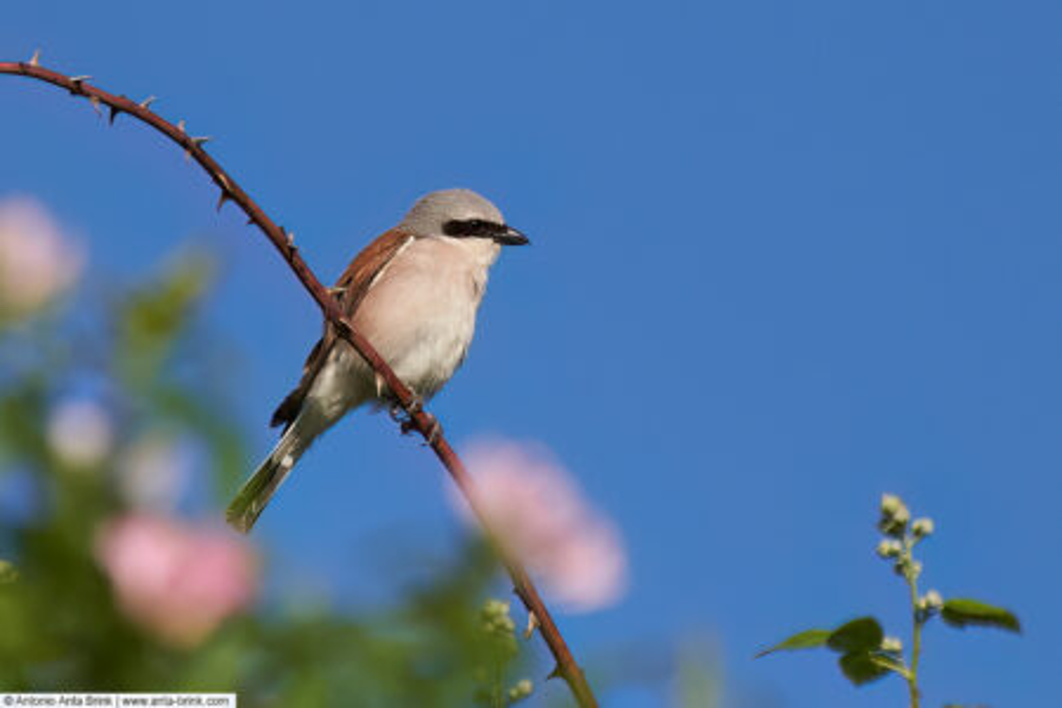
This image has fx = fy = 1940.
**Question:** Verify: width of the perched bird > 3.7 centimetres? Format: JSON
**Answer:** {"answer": true}

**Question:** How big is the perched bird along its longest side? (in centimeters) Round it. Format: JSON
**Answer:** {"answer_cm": 17}

